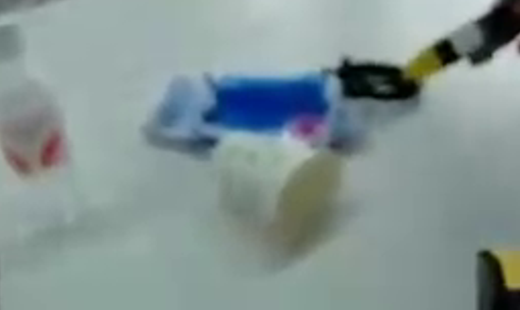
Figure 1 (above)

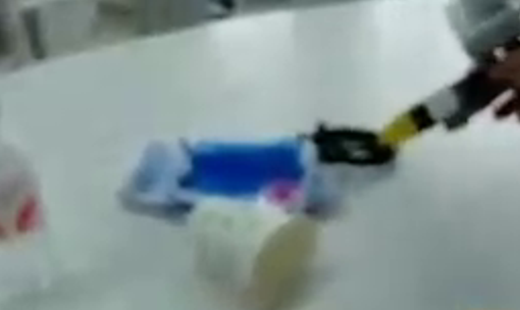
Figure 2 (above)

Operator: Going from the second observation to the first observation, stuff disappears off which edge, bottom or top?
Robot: Top.
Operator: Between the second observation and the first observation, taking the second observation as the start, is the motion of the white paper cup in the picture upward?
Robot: Yes.
